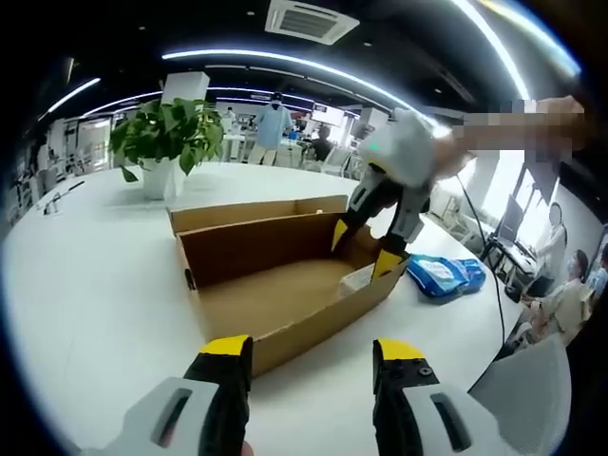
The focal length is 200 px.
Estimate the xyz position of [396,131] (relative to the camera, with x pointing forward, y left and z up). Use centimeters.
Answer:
(16.6, -8.4, 11.8)

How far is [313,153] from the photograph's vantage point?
2.797 m

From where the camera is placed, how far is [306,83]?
3.907 meters

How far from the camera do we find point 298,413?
0.146 metres

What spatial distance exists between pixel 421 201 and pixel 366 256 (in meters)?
0.168

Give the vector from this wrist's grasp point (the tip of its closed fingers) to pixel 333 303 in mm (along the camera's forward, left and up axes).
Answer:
(50, -21, 1)

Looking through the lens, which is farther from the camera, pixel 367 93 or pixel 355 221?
pixel 367 93

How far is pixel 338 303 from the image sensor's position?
182 mm

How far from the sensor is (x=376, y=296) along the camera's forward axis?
0.863 ft

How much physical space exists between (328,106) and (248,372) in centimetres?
362.4

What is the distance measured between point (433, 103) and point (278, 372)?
525.9cm

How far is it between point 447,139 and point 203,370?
0.311m

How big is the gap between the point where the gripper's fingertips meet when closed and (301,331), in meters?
0.045

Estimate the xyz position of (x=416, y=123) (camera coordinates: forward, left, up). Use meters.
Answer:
(0.152, -0.103, 0.123)

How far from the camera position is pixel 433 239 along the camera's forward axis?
0.669m

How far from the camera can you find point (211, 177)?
68.1cm

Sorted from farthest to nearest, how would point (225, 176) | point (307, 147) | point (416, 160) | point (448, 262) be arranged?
point (307, 147)
point (225, 176)
point (448, 262)
point (416, 160)

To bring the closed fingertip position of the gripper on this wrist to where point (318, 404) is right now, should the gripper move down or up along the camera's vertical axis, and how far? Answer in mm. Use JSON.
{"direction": "down", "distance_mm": 109}

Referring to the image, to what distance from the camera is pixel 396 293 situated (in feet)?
1.139

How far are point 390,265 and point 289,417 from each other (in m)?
0.203

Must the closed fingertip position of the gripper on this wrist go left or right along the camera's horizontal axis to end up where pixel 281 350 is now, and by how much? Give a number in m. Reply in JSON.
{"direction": "left", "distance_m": 0.026}

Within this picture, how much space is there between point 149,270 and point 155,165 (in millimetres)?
320

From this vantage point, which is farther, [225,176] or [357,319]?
[225,176]

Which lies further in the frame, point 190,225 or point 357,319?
point 190,225

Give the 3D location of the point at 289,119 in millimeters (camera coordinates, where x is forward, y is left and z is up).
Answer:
(2394, 344, 1813)

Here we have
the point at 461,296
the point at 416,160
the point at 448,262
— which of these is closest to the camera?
the point at 416,160

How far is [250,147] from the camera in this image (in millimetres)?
2610
